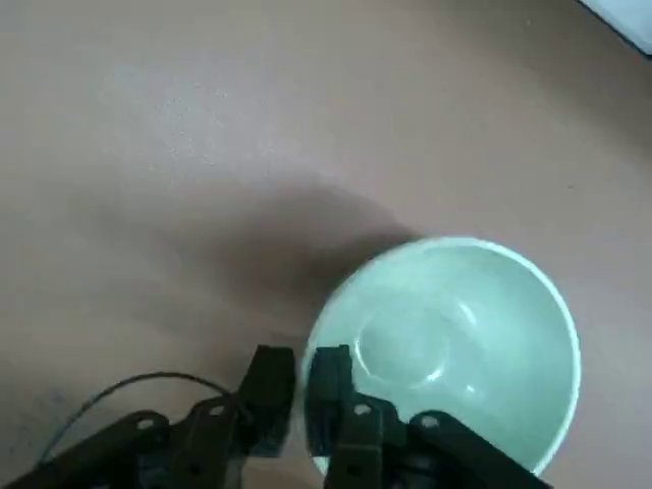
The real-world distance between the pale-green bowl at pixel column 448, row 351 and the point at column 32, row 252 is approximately 20.3 cm.
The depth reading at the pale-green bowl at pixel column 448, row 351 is 19.3 cm.
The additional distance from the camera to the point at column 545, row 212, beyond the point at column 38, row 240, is 3.7 cm.
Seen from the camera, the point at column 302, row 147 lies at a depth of 19.4 cm.
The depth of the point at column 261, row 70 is 18.7 cm.
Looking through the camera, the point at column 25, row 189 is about 17.8 cm away.
